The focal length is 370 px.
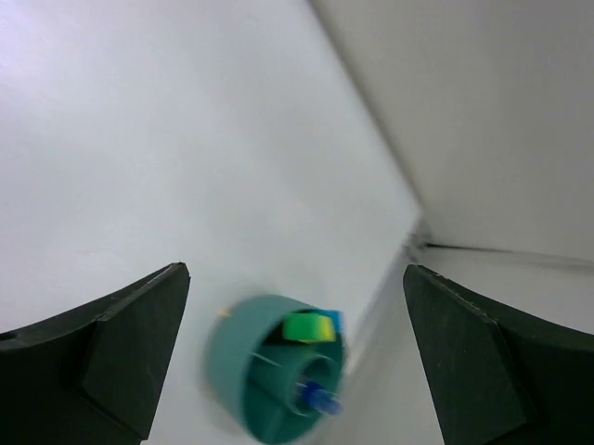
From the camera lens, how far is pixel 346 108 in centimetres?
55.3

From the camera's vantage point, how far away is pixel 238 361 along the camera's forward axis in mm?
371

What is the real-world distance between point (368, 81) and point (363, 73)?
0.52 inches

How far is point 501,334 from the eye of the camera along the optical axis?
7.9 centimetres

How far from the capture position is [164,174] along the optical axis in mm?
381

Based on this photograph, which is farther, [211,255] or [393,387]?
[393,387]

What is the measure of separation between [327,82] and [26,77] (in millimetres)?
358

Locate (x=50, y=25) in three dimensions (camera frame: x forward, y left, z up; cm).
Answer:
(30.5, 20.5, 16.5)

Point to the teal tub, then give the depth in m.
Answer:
(227, 358), 0.384 m

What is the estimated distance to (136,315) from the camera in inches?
4.11

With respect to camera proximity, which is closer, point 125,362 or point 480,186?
point 125,362

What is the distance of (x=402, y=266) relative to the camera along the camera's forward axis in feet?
2.379

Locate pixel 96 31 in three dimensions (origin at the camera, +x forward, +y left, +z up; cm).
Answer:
(32.7, 17.9, 17.2)

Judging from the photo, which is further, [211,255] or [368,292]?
[368,292]

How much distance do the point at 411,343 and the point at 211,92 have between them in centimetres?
51.8

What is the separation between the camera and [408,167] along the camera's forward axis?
1.982ft

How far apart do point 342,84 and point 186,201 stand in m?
0.299

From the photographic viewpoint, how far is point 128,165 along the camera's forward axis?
356 mm
